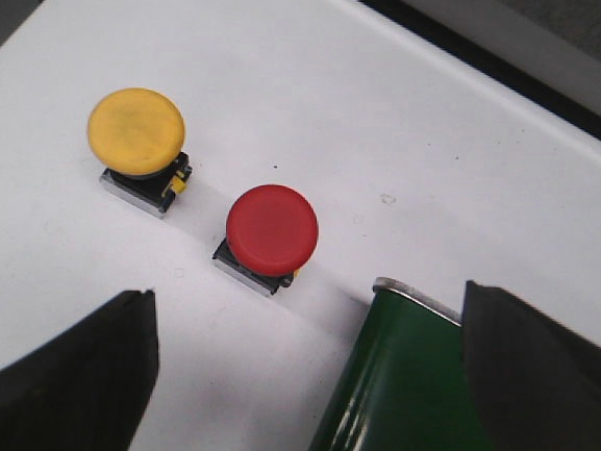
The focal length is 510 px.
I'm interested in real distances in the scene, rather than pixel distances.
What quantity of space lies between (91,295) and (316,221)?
0.125 meters

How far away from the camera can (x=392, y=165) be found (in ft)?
1.020

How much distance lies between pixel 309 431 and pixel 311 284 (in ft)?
0.241

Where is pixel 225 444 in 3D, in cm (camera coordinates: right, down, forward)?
(-3.6, 10.6, 25.5)

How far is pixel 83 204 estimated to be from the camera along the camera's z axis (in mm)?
271

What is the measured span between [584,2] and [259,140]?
189 millimetres

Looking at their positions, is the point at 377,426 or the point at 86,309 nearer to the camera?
the point at 377,426

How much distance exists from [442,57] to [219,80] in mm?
151

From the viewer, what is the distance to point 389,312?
216 mm

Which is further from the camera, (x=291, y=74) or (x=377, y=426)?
(x=291, y=74)

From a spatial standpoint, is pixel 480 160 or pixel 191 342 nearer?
pixel 191 342

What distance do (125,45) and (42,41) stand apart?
4.4cm

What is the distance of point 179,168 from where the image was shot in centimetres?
24.8

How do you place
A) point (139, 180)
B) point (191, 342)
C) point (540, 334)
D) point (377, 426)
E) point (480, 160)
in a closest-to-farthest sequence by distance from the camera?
1. point (540, 334)
2. point (377, 426)
3. point (139, 180)
4. point (191, 342)
5. point (480, 160)

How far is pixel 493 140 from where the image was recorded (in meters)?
0.330

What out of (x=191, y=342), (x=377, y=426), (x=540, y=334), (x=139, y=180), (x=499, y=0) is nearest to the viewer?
(x=540, y=334)

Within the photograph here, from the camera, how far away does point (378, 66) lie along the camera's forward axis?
1.075 feet

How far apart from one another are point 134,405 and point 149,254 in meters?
0.176

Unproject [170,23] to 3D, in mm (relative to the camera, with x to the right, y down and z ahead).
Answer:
(-79, -122, 307)

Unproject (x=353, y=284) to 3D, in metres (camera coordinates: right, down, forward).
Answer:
(0.030, 0.033, 0.287)

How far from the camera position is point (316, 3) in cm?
33.1

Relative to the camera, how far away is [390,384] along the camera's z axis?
0.682 feet

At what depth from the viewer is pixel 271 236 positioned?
0.210m
